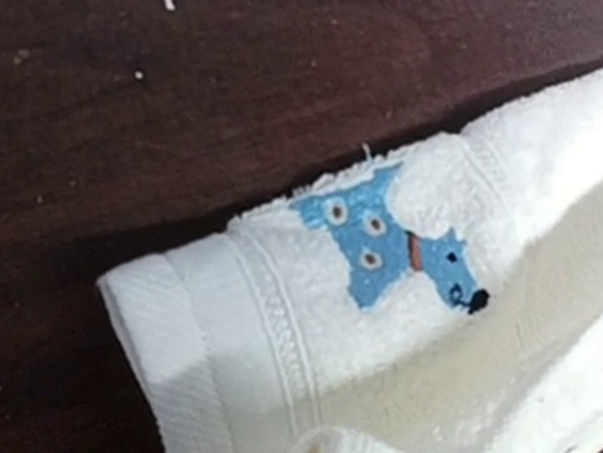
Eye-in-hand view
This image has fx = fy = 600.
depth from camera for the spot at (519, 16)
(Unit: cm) 18.4 centimetres
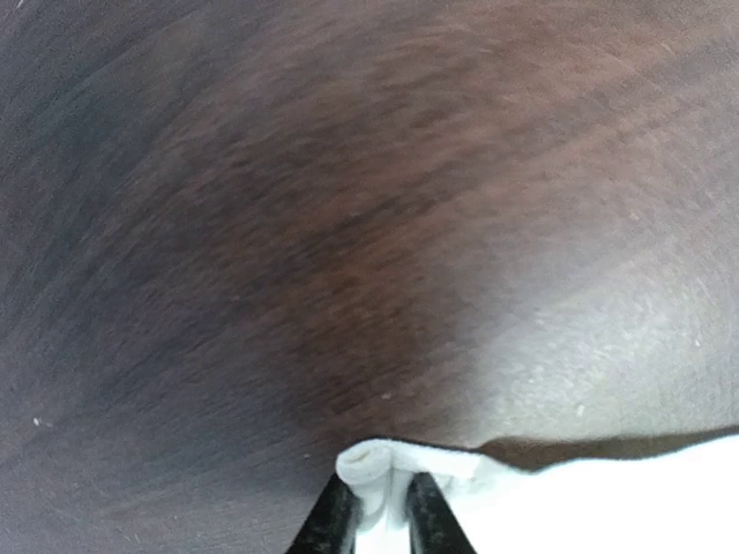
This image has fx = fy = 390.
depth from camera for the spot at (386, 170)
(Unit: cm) 7.3 centimetres
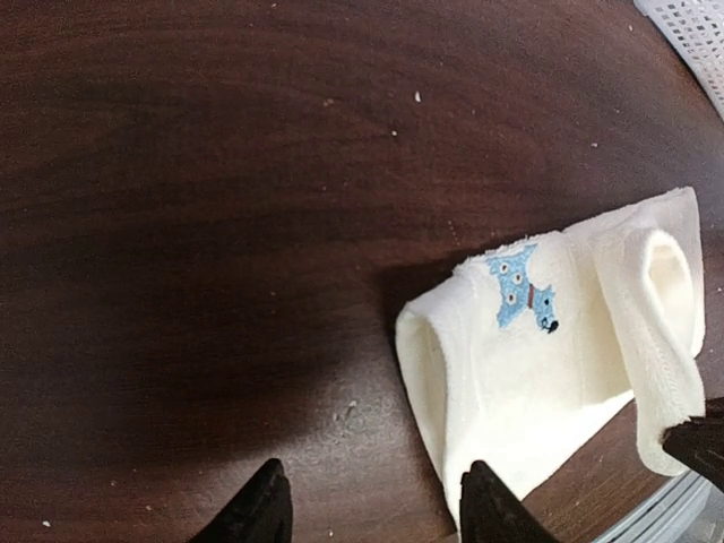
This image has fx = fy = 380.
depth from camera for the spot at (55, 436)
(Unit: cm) 9.8 centimetres
